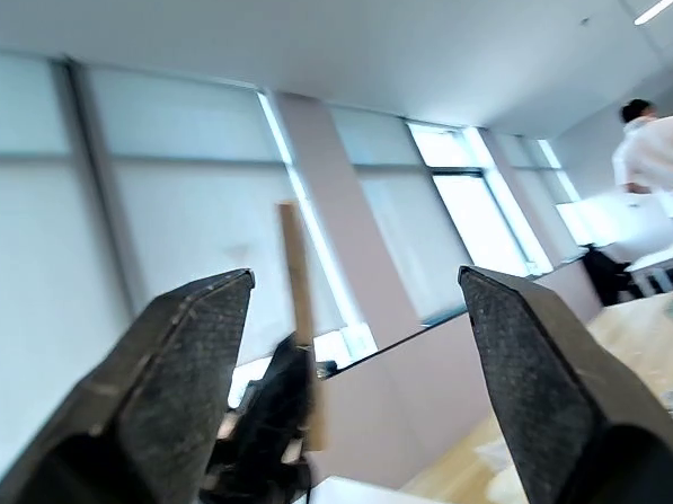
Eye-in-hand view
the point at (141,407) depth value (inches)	2
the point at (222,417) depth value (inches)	3
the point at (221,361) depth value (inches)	3
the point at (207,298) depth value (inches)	3
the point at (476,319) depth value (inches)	3
